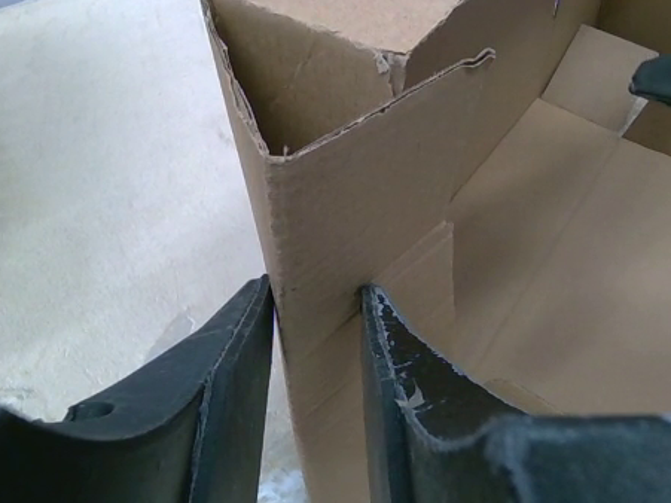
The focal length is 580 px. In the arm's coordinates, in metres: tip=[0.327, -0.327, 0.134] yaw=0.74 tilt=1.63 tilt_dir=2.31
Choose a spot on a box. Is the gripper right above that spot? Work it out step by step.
Box: at (392, 182)
Spot straight below the gripper: (332, 474)
Offset right in the picture ≈ 0.017 m
Offset up in the picture ≈ 0.004 m
Picture right, in the arm's axes = (cos(yaw), sin(yaw)) = (cos(0.74), sin(0.74)) = (0.738, 0.674)
Picture up, in the arm's axes = (-sin(yaw), cos(yaw)) = (-0.674, 0.738)
Move = offset right · picture right + offset up · picture up = 0.017 · (0.738, 0.674) + 0.004 · (-0.674, 0.738) = (0.010, 0.014) m
Target = tip + move = (0.327, -0.327) + (0.010, 0.014) = (0.337, -0.313) m
Distance to move = √(0.010² + 0.014²) = 0.017 m
Lined up (within 0.02 m)? 0.017 < 0.02, so yes
